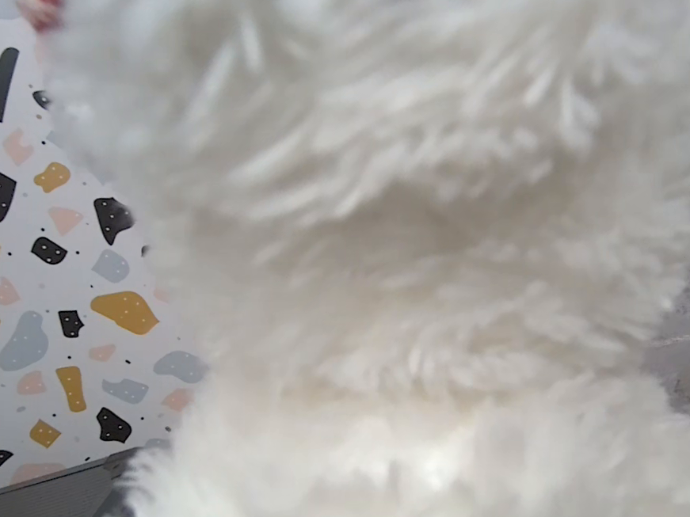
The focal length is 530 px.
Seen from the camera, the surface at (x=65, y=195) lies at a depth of 23.9 inches.
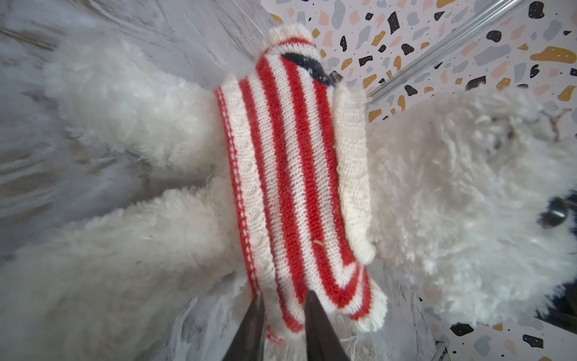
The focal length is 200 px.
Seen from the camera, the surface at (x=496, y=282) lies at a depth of 3.9 inches.
